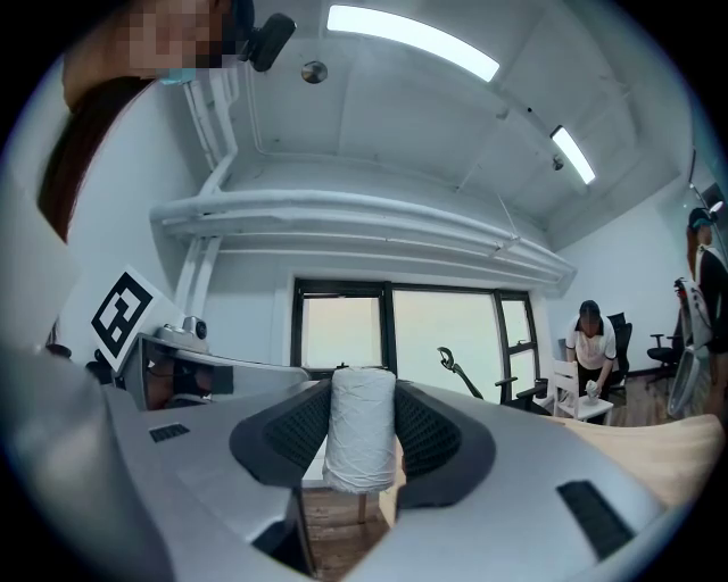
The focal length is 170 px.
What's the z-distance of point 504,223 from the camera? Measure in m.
2.137
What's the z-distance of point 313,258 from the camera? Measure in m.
1.411
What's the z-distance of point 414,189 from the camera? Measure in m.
1.827
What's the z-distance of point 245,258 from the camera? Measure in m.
1.278
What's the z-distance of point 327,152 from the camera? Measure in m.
1.609
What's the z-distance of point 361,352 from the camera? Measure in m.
1.587
